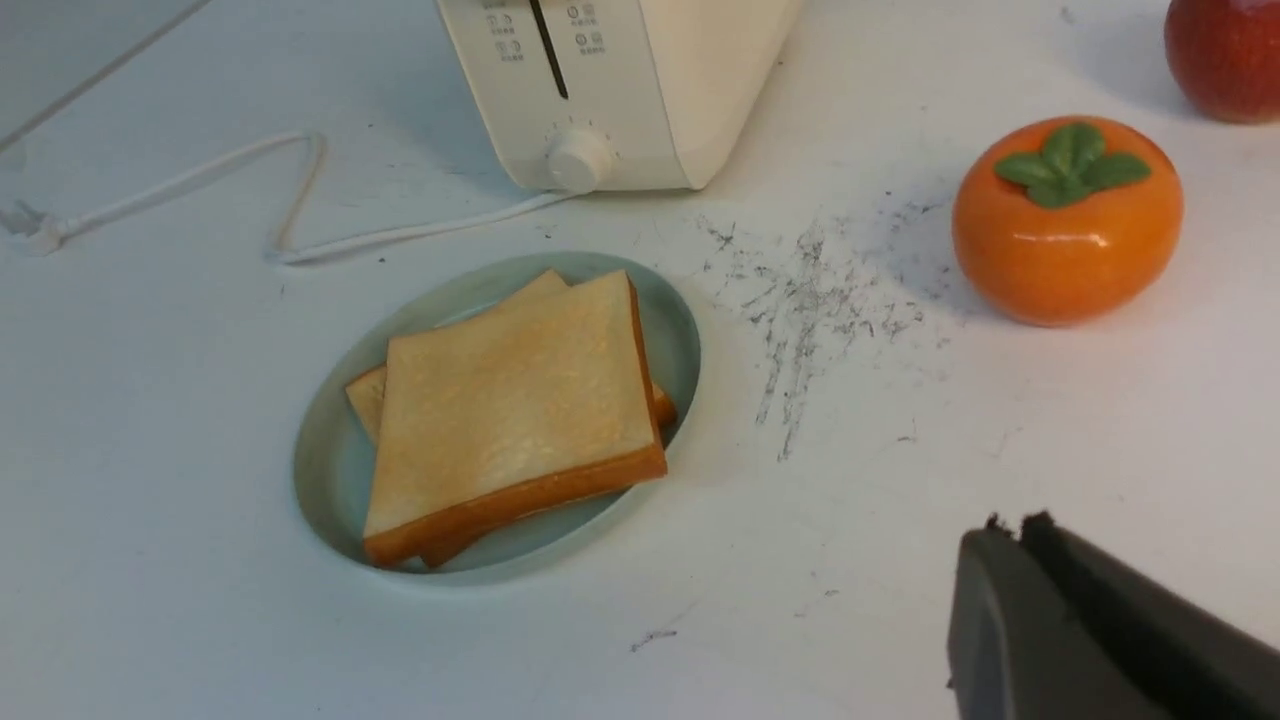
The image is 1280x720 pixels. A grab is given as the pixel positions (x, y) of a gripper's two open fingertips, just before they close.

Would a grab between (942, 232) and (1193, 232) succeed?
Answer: Yes

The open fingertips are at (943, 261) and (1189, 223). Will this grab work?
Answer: Yes

